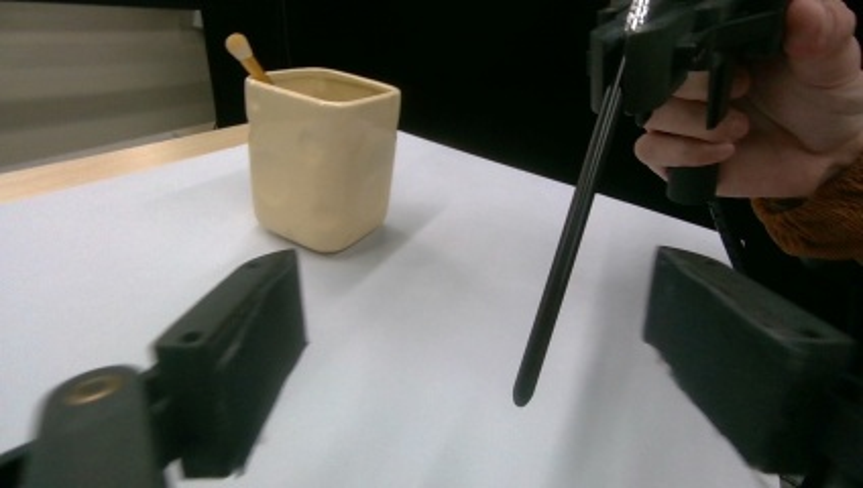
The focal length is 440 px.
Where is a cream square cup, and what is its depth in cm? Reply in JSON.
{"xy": [322, 116], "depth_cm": 25.8}
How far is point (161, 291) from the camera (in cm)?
25.7
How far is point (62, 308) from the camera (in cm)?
23.5
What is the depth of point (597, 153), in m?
0.132
